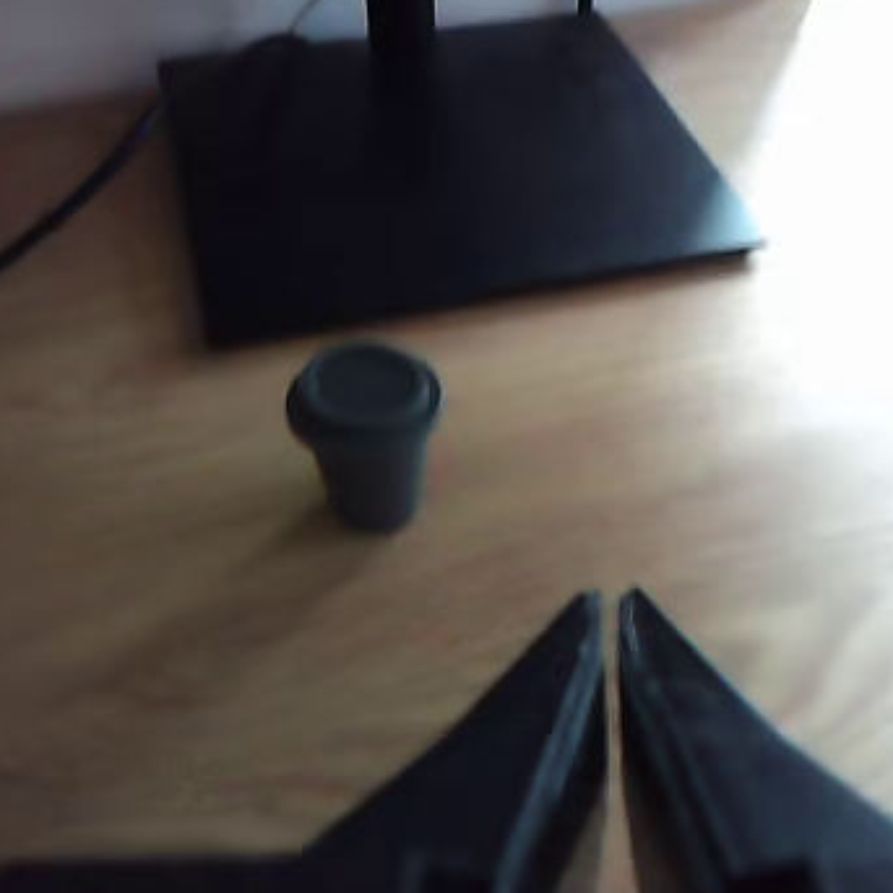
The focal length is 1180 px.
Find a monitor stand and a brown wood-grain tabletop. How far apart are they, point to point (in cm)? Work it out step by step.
Monitor stand: pixel (446, 162), depth ≈ 41.0 cm
Brown wood-grain tabletop: pixel (58, 594), depth ≈ 27.9 cm
Offset in the image plane ≈ 14.7 cm
Depth offset = 41.0 - 27.9 = 13.1 cm
Straight-line distance = sqrt(offset in the image plane^2 + depth offset^2) = sqrt(14.7^2 + 13.1^2) = 19.7 cm
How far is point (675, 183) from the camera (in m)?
0.407
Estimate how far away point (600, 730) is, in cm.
12.0
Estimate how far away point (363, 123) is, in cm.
42.7
